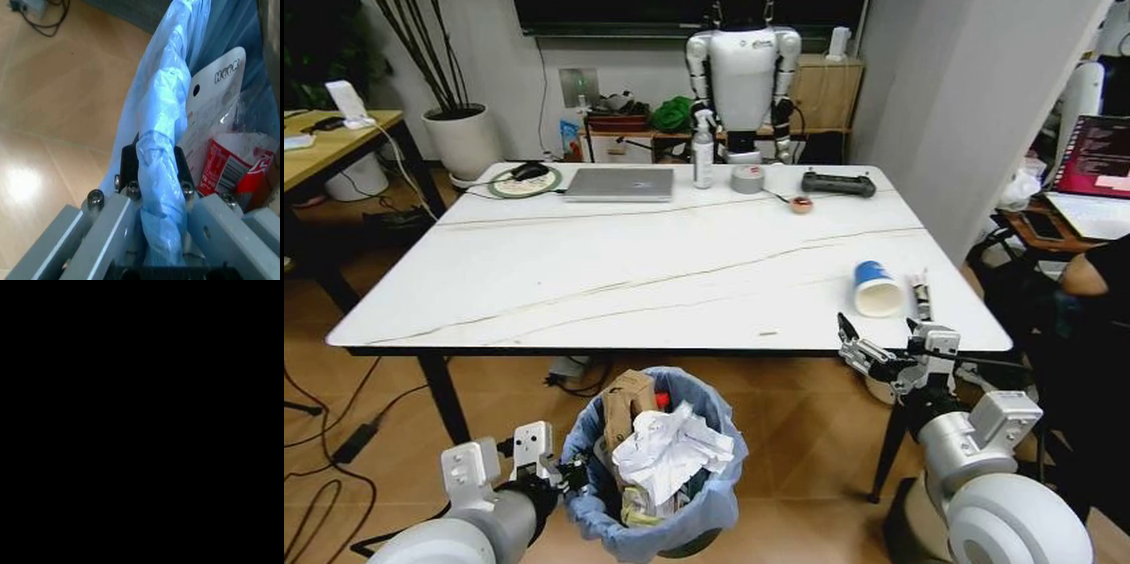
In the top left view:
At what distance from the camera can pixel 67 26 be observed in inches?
39.05

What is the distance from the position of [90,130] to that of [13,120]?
12.99 inches

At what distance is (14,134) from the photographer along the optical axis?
31.42 inches

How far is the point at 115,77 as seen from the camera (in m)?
1.021

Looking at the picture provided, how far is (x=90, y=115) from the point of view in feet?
3.046

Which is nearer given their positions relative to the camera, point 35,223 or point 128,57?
point 35,223

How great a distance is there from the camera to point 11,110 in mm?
815

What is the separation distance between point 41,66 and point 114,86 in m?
0.356

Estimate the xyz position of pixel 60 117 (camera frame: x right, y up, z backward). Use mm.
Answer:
(-371, 81, -879)

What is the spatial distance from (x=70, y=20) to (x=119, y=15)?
0.891 ft

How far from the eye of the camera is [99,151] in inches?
35.62

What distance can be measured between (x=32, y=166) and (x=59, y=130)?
0.538ft

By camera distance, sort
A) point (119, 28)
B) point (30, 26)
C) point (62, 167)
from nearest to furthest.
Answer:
point (62, 167) → point (30, 26) → point (119, 28)

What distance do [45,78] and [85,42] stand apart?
25.4cm

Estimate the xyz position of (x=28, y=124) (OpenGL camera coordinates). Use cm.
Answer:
(-49.4, 5.3, -82.6)

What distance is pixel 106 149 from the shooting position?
3.012 feet

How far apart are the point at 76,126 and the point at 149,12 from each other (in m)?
0.624

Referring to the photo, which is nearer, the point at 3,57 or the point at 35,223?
the point at 35,223

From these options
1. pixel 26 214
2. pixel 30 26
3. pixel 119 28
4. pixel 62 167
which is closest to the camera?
pixel 26 214

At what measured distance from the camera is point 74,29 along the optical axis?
1004 millimetres

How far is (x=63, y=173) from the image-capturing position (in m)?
0.830

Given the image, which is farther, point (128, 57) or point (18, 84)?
point (128, 57)

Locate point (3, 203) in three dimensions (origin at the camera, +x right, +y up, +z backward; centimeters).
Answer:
(-54.0, -18.8, -73.1)
